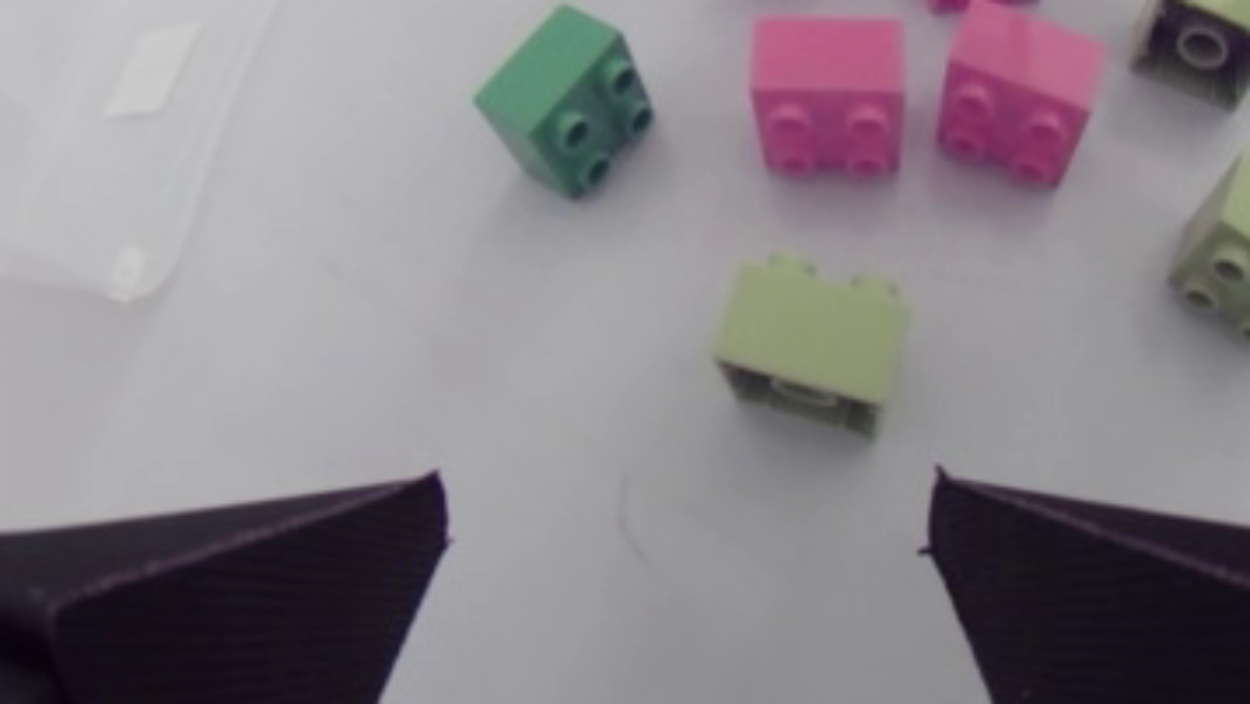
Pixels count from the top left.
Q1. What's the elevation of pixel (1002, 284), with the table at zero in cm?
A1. Around 0.0 centimetres

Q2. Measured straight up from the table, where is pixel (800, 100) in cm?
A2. Around 2.7 centimetres

